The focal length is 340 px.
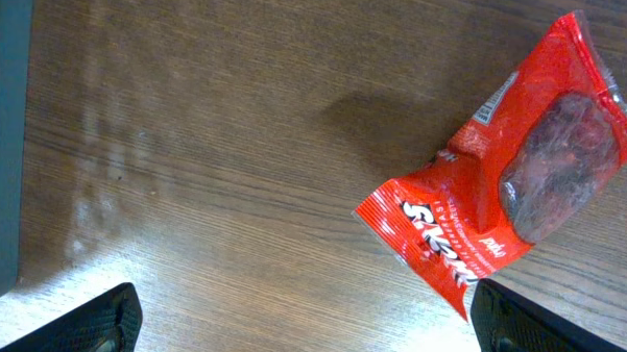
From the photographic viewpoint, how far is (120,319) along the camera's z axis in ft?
0.273

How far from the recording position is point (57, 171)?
0.263 metres

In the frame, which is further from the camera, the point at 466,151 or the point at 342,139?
the point at 342,139

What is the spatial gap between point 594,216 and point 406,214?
145 millimetres

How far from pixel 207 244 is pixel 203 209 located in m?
0.028

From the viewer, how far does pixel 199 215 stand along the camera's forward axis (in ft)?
0.848

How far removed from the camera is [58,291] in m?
0.287

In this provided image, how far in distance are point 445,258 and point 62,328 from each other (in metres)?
0.186

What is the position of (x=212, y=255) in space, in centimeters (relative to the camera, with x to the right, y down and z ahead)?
(-8.0, 6.3, 26.5)

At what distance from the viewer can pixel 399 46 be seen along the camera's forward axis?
219mm

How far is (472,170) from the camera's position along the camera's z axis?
0.190 metres

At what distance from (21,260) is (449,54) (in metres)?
0.376

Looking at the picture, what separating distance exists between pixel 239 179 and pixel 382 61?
0.422 ft

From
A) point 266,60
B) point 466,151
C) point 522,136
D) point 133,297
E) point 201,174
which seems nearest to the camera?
point 133,297

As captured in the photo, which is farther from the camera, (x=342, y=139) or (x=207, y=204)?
(x=207, y=204)

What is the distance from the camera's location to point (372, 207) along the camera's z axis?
0.628 feet

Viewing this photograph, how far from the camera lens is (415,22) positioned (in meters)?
0.216

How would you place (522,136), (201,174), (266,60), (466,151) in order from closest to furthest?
1. (522,136)
2. (466,151)
3. (266,60)
4. (201,174)

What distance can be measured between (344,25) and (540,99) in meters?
0.121

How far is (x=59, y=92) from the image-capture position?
24.9 centimetres

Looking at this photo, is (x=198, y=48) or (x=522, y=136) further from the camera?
(x=198, y=48)

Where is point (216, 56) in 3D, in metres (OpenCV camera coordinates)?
(-0.067, -0.082, 0.232)

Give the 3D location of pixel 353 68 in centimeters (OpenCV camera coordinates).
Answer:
(2.6, -7.1, 22.5)
